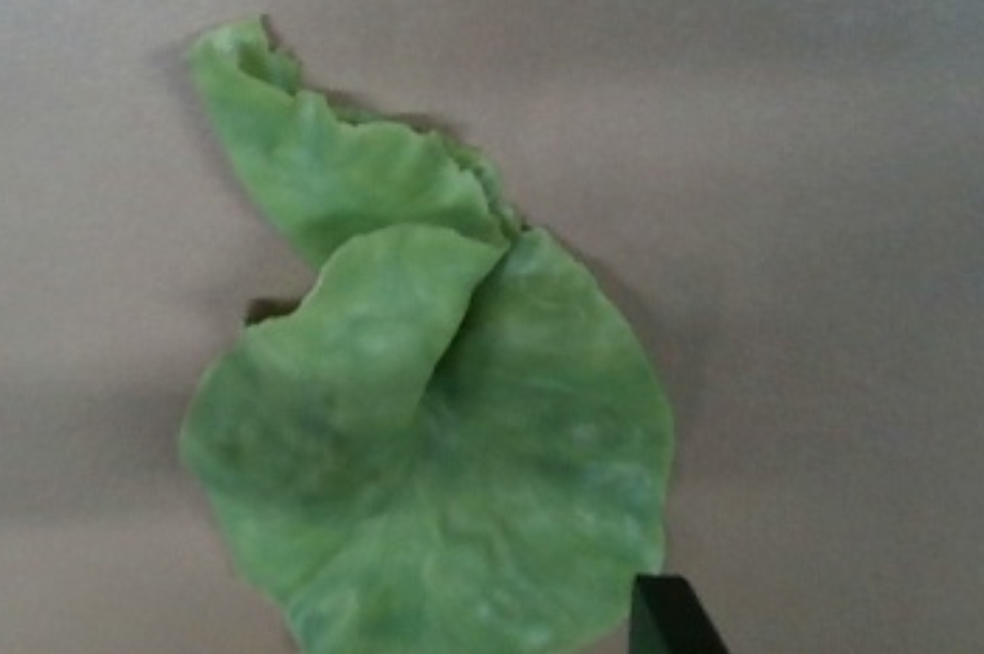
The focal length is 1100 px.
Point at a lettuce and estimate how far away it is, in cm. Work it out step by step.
Location: (429, 455)
Opposite edges: (237, 342), (640, 351)
Span in the image = sqrt((640 - 237)^2 + (351 - 342)^2) = 403 px
Real span: about 8.0 cm
Distance from the camera = focal length * real span / span in the image = 1100 * 8.0 / 403 = 21.8 cm
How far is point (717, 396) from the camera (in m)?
0.232
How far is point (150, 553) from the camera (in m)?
0.243
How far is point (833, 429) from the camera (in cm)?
23.4
